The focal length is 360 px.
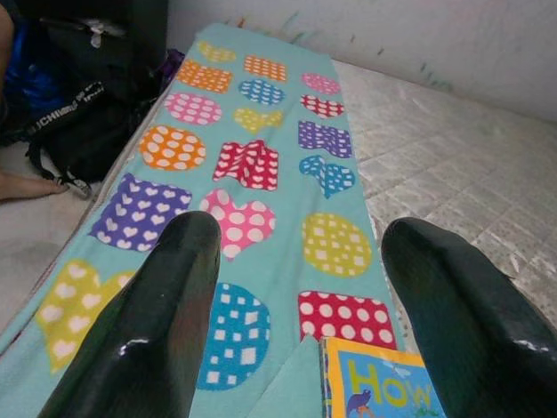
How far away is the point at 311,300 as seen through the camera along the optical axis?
0.50 meters

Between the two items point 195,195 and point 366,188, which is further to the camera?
point 366,188

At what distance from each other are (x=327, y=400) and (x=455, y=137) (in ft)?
3.14

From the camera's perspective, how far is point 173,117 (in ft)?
2.43

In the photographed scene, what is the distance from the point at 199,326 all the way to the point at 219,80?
36.64 inches

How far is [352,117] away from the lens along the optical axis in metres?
1.00

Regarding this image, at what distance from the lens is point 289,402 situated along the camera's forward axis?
1.242 ft

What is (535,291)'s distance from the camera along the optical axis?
0.64 meters

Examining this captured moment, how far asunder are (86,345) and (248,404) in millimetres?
357

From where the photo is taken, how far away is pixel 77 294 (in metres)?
0.41

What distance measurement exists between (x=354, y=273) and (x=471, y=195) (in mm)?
462

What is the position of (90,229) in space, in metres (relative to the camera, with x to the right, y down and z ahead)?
(-0.249, 0.026, 0.481)

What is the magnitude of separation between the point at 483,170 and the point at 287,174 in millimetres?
602

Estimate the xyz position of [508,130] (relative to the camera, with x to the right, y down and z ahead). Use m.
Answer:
(0.825, -0.283, 1.291)

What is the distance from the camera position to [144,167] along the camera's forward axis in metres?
0.61

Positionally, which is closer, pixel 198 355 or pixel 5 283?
pixel 198 355

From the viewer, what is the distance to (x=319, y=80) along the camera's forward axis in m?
1.13

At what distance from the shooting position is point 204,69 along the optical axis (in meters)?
0.95

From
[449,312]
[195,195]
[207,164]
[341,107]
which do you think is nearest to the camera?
[449,312]

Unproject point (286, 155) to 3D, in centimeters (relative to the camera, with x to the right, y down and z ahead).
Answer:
(1.6, -11.2, 75.3)

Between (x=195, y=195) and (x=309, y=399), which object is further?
(x=195, y=195)

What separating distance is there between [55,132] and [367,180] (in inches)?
37.03

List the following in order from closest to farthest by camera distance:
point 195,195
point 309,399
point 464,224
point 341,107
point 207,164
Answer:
point 309,399 < point 195,195 < point 207,164 < point 464,224 < point 341,107
